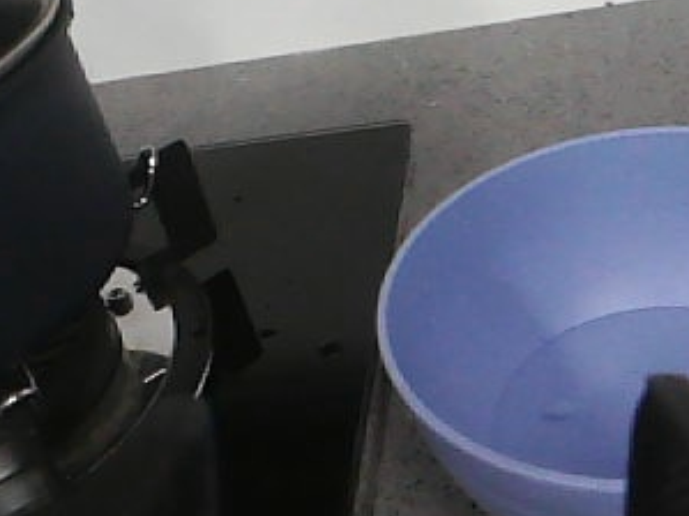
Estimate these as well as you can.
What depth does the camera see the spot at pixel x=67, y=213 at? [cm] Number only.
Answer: 35.4
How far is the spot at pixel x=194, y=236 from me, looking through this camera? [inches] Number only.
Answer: 18.5
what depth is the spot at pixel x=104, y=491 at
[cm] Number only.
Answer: 9.4
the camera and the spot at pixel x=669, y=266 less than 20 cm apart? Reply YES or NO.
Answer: NO
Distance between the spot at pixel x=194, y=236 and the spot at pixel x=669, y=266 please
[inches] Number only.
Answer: 7.7
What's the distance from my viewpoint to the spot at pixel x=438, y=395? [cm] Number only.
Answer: 34.7
